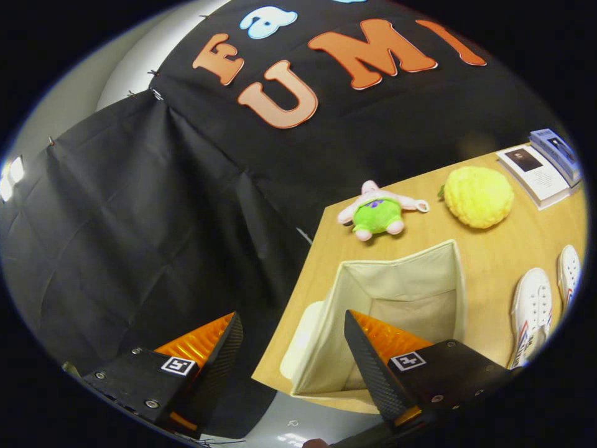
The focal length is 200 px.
Tell me the distance from the viewpoint to the storage box at x=385, y=292. Use a full sentence.
=> The distance from the camera to the storage box at x=385, y=292 is 12.6 inches.
Which has the larger distance to the camera, the black cloth wall at x=136, y=205 or the small plush toy at x=379, y=212? Use a full sentence.
=> As for the black cloth wall at x=136, y=205 and the small plush toy at x=379, y=212, the farther away is the black cloth wall.
If you measured straight from pixel x=352, y=110 to the black cloth wall at x=136, y=205 with a ruler, what would you get? Reply in plain English.
=> Straight-line distance, pixel x=352, y=110 to the black cloth wall at x=136, y=205: 33.4 inches.
depth of pixel x=355, y=294
Use a full sentence.
=> The distance between the camera and pixel x=355, y=294 comes out to 12.2 inches.
